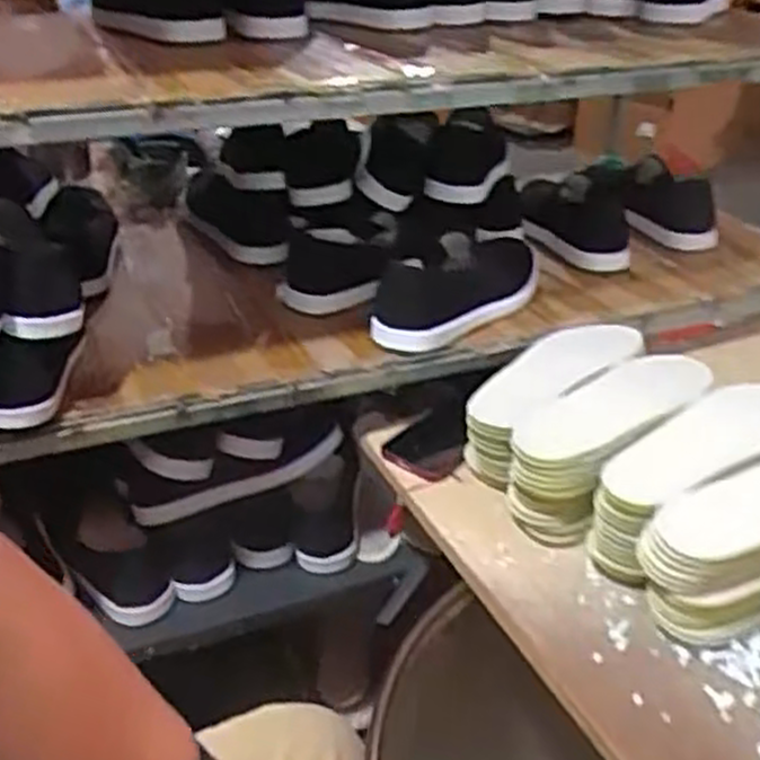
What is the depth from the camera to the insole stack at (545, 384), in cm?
90.5
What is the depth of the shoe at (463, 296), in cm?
100.2
